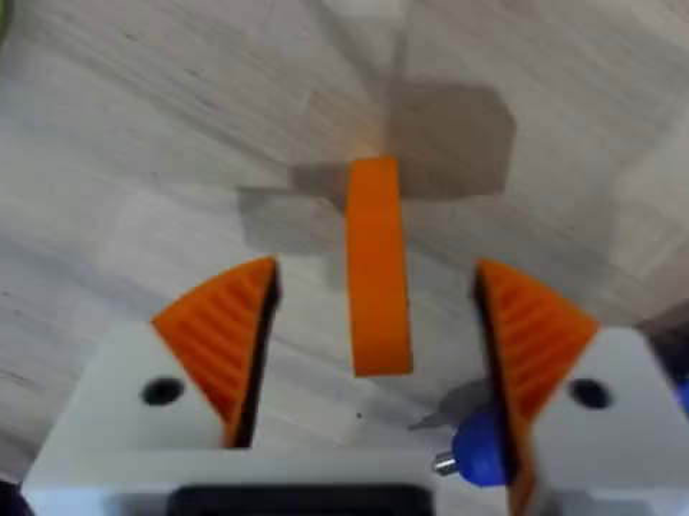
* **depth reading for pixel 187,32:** 20.3 cm.
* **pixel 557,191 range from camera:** 23.4 cm.
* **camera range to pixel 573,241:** 24.8 cm.
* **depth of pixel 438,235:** 25.0 cm.
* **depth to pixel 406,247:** 25.4 cm.
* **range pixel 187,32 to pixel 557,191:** 17.0 cm.
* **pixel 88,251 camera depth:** 26.4 cm.
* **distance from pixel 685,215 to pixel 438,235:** 11.4 cm.
